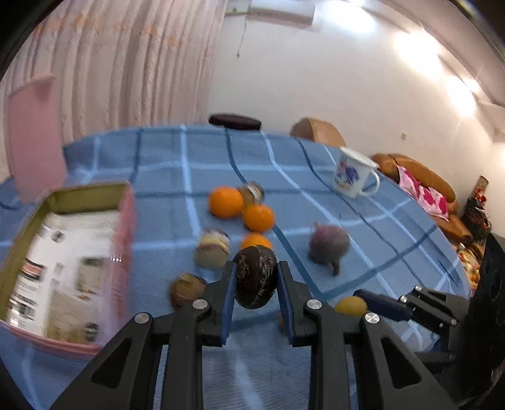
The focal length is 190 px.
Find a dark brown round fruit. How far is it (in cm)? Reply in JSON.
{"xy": [256, 262], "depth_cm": 11.4}
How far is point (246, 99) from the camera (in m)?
2.256
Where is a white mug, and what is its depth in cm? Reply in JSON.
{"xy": [353, 170], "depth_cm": 38.5}
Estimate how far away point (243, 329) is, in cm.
14.5
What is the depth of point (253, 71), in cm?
202.1
